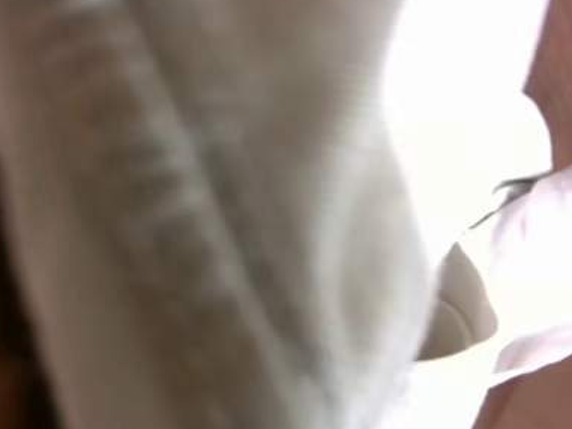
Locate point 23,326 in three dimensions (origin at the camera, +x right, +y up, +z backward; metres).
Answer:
(-0.057, -0.024, -0.100)

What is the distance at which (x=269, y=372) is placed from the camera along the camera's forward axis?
7.1cm

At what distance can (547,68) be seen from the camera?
11.43 inches

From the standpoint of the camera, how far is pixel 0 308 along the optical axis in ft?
0.31

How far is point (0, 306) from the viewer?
0.09 meters

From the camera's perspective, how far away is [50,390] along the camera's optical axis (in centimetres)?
11.3

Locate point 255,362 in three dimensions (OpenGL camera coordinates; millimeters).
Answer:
(-4, -21, -70)

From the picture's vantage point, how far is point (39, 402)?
0.11 meters

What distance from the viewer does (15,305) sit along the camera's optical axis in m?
0.10

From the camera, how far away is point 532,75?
0.28 m

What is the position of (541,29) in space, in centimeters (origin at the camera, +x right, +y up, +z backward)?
(12.6, 9.3, -25.6)

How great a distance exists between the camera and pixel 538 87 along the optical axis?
29.0cm
